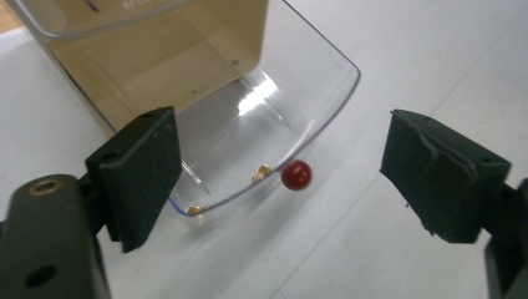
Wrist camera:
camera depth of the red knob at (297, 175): 6 in
